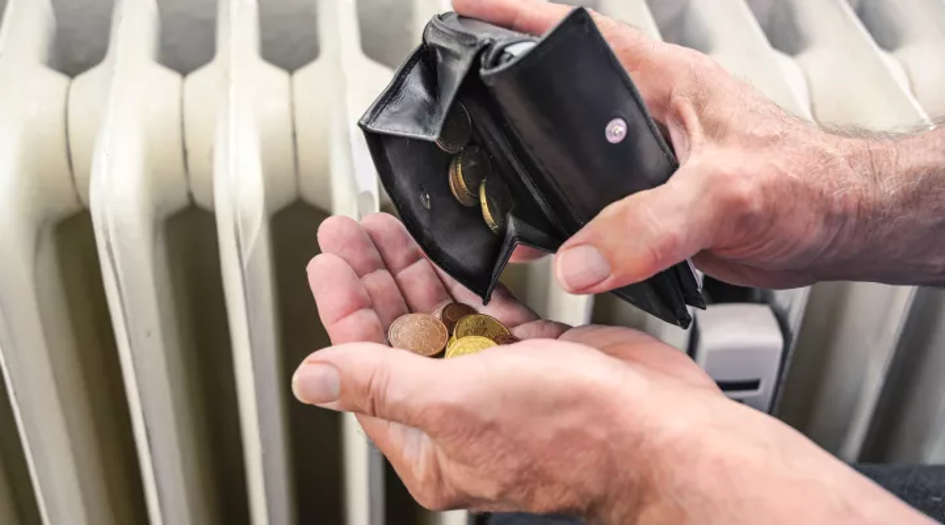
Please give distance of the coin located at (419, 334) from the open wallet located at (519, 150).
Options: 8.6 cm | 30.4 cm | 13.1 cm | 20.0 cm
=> 8.6 cm
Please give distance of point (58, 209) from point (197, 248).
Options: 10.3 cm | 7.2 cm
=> 7.2 cm
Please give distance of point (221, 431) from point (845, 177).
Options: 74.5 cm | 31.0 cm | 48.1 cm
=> 31.0 cm
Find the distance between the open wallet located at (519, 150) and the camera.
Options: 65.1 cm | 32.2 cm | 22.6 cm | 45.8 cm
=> 45.8 cm
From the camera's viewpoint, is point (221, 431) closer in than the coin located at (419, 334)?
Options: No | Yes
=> No
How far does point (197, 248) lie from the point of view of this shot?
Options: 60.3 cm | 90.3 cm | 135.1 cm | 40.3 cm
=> 60.3 cm
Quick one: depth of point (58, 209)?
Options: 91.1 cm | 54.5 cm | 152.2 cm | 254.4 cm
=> 54.5 cm
